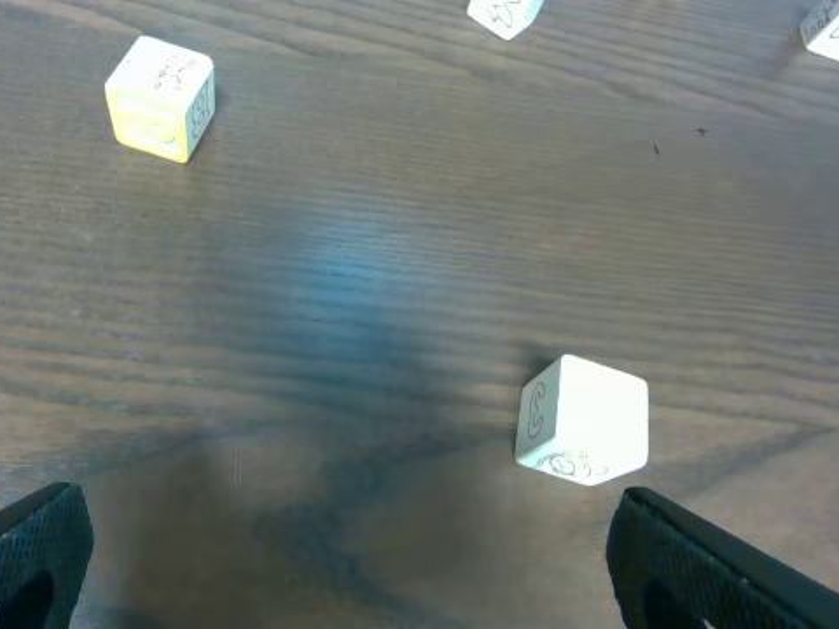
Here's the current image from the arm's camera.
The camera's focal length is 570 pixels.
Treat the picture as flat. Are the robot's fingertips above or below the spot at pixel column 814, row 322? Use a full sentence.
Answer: In the picture, the robot's fingertips are below the spot at pixel column 814, row 322.
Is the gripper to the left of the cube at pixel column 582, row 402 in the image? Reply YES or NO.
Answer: YES.
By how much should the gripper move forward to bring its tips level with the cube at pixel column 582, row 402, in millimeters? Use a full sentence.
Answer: Projected onto the approach axis, the distance from the fingertips to the cube at pixel column 582, row 402 comes to 74 millimeters.
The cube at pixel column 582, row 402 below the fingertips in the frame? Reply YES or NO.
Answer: NO.
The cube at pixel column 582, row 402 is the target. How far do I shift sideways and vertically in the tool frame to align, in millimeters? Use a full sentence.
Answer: The sideways and vertical offset from the gripper's axis to the cube at pixel column 582, row 402 is 74 millimeters to the right and 28 millimeters down.
